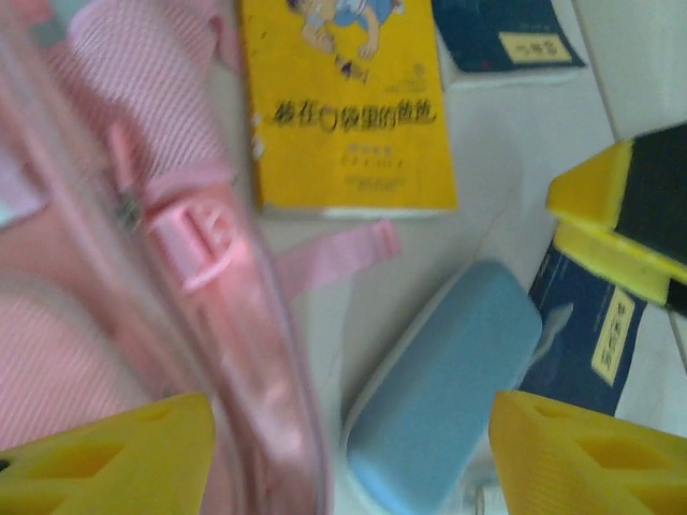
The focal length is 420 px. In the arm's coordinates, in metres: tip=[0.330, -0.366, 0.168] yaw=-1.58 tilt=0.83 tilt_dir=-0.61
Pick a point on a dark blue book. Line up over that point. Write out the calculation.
Dark blue book: at (505, 32)
Where the gripper would land: (229, 384)
Gap right in the image ~ 0.241 m
Gap up in the image ~ 0.288 m
Image right, in the arm's axes = (cos(yaw), sin(yaw)) = (cos(-1.58), sin(-1.58)) = (-0.009, -1.000)
Image up, in the arm's axes = (-sin(yaw), cos(yaw)) = (1.000, -0.009)
Move = gap right * image right + gap up * image up = 0.241 * (-0.009, -1.000) + 0.288 * (1.000, -0.009) = (0.286, -0.244) m
Target = tip + move = (0.330, -0.366) + (0.286, -0.244) = (0.616, -0.610) m
Distance to move = sqrt(0.286**2 + (-0.244)**2) = 0.376 m
Lined up already (within 0.02 m)? 0.376 >= 0.02, so no
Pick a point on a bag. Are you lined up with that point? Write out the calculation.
Bag: at (64, 269)
Where the gripper would land: (229, 384)
Gap right in the image ~ -0.061 m
Gap up in the image ~ 0.042 m
Image right, in the arm's axes = (cos(yaw), sin(yaw)) = (cos(-1.58), sin(-1.58)) = (-0.009, -1.000)
Image up, in the arm's axes = (-sin(yaw), cos(yaw)) = (1.000, -0.009)
Move = gap right * image right + gap up * image up = -0.061 * (-0.009, -1.000) + 0.042 * (1.000, -0.009) = (0.043, 0.061) m
Target = tip + move = (0.330, -0.366) + (0.043, 0.061) = (0.373, -0.305) m
Distance to move = sqrt(0.043**2 + 0.061**2) = 0.075 m
Lined up (within 0.02 m)? 0.075 >= 0.02, so no
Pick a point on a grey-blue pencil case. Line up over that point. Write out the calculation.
Grey-blue pencil case: at (440, 398)
Where the gripper would land: (229, 384)
Gap right in the image ~ 0.129 m
Gap up in the image ~ -0.016 m
Image right, in the arm's axes = (cos(yaw), sin(yaw)) = (cos(-1.58), sin(-1.58)) = (-0.009, -1.000)
Image up, in the arm's axes = (-sin(yaw), cos(yaw)) = (1.000, -0.009)
Move = gap right * image right + gap up * image up = 0.129 * (-0.009, -1.000) + (-0.016) * (1.000, -0.009) = (-0.017, -0.129) m
Target = tip + move = (0.330, -0.366) + (-0.017, -0.129) = (0.313, -0.495) m
Distance to move = sqrt((-0.017)**2 + (-0.129)**2) = 0.130 m
Lined up already (within 0.02 m)? 0.130 >= 0.02, so no
